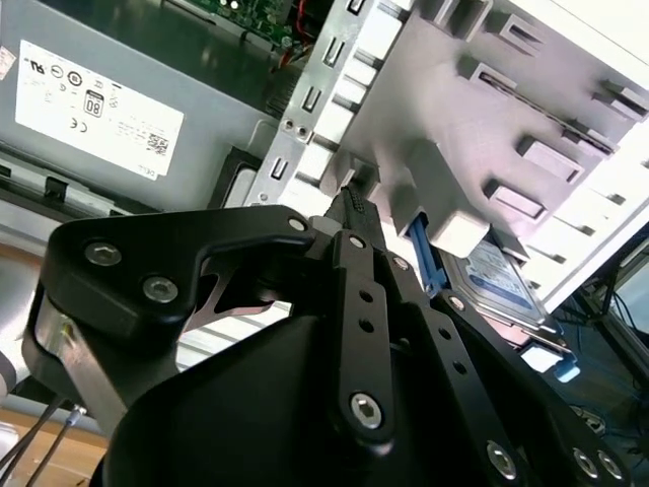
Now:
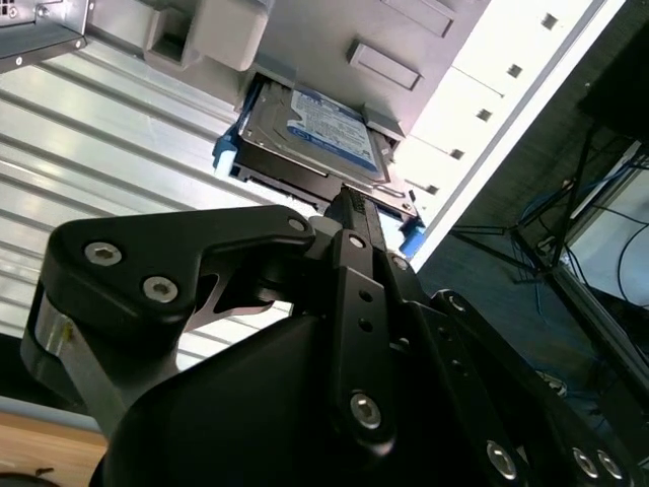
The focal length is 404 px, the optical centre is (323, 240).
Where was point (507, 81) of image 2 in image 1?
[612, 208]
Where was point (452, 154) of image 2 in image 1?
[555, 258]
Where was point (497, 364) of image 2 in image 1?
on the gripper
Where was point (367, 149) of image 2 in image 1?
[515, 282]
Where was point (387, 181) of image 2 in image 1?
[541, 317]
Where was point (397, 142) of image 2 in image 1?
[523, 262]
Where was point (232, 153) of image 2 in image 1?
hidden
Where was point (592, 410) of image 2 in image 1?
[631, 448]
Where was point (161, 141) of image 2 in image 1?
hidden
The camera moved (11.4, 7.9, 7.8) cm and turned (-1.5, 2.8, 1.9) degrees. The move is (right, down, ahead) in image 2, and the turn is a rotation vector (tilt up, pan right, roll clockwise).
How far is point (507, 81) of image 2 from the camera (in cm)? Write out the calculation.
In image 1: (612, 208)
Lens distortion: small
With the camera's turn undone = (612, 208) rotated by (1.5, -2.8, -1.9) degrees = (583, 190)
Shift in y = 190 - 81 = 109 px
Pixels from centre = 190 - 240 = -50 px
Depth = (focal length × move down - pixels from centre × move ahead) / shift = (404 × 7.9 - (-50) × 7.8) / 109 = (3191.6 - (-390)) / 109 = 3581.6 / 109 = 32.9 cm
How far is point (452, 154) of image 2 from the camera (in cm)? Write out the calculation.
In image 1: (555, 258)
Lens distortion: small
With the camera's turn undone = (555, 258) rotated by (1.5, -2.8, -1.9) degrees = (530, 240)
Shift in y = 240 - 154 = 86 px
Pixels from centre = 240 - 240 = 0 px
Depth = (focal length × move down - pixels from centre × move ahead) / shift = (404 × 7.9 - 0 × 7.8) / 86 = (3191.6 - 0) / 86 = 3191.6 / 86 = 37.1 cm
